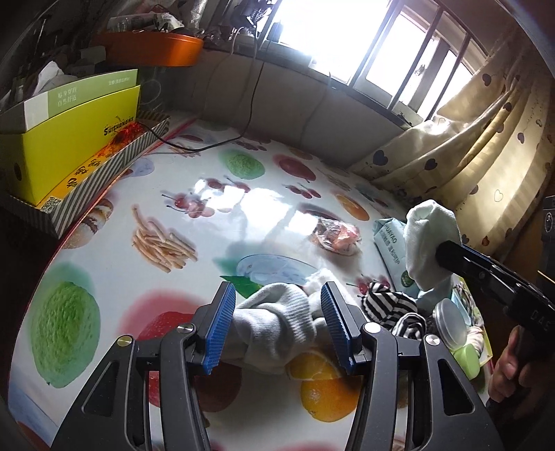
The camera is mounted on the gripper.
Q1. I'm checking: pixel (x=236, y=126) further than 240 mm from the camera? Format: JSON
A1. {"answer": true}

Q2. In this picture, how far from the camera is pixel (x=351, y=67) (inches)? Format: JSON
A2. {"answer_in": 17}

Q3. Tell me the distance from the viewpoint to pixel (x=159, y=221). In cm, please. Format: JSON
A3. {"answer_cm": 20}

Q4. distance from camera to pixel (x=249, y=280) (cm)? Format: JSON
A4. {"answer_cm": 20}

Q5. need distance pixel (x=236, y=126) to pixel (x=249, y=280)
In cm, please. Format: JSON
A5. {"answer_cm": 45}

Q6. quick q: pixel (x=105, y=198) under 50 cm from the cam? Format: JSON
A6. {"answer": true}

